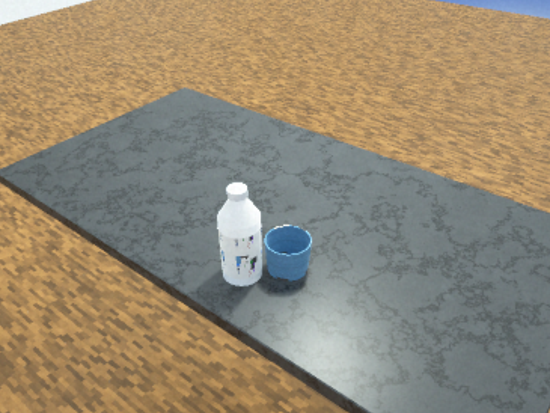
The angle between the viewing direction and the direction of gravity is 55°.
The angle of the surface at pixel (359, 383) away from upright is 90°.
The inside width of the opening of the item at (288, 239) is 0.072 m.
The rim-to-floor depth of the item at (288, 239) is 0.057 m.
